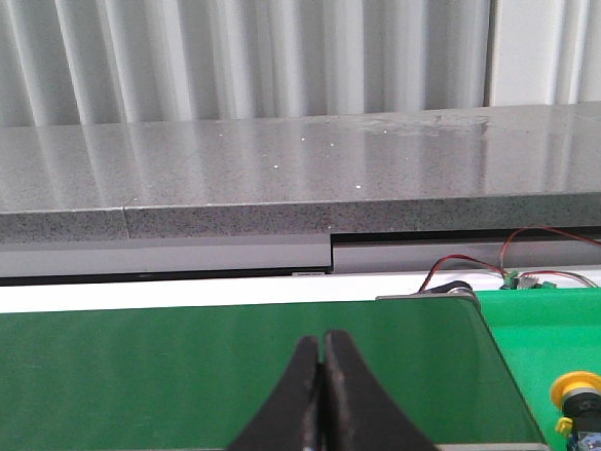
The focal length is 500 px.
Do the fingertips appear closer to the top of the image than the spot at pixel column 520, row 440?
yes

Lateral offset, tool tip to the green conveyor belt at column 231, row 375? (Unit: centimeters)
6.0 to the left

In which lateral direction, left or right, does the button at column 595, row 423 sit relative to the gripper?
right

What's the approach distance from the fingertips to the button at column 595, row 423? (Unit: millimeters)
167

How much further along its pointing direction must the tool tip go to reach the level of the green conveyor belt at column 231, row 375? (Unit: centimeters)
17.3

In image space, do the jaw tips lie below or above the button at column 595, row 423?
above

